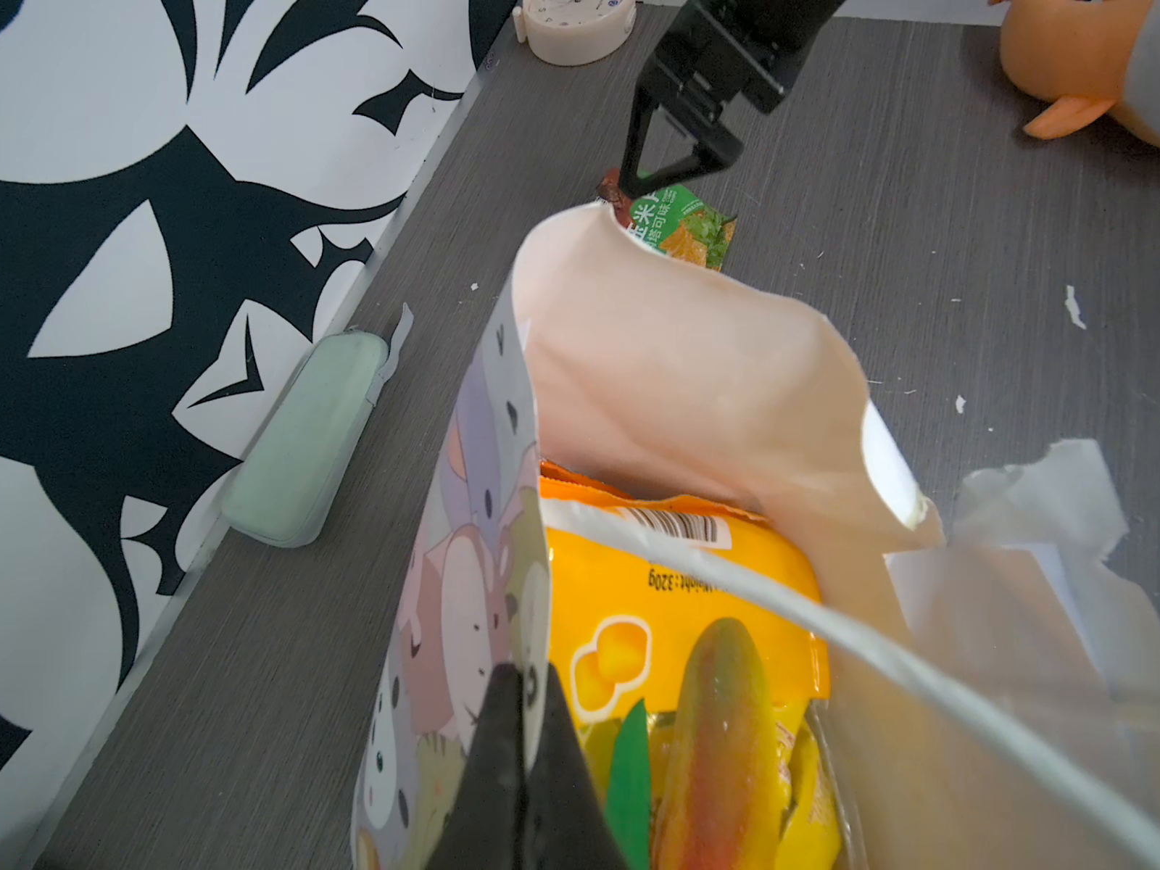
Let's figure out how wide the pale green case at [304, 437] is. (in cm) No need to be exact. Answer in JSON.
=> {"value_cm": 7}
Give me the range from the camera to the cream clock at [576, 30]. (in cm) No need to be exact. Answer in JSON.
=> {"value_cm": 52}
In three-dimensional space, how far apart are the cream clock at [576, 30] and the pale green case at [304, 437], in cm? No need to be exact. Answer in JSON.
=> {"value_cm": 48}
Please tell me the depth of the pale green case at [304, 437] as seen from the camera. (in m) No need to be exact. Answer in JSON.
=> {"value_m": 0.38}
